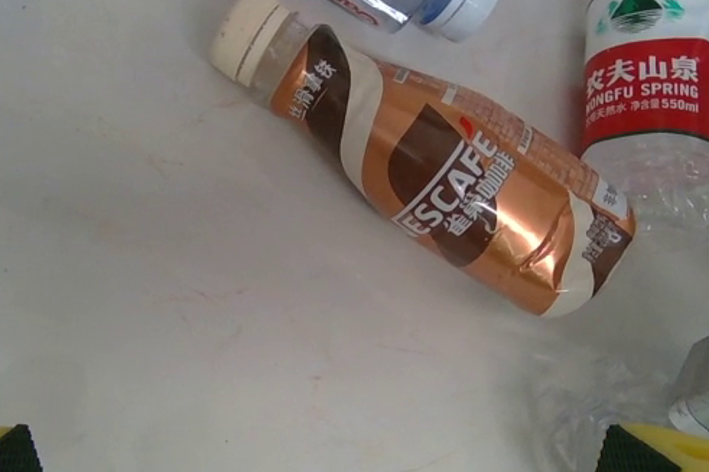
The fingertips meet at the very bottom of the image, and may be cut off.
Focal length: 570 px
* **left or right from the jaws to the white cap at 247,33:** Left.
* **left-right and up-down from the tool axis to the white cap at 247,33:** Left by 2.2 cm, up by 5.3 cm.
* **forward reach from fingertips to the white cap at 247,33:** 13.6 cm.
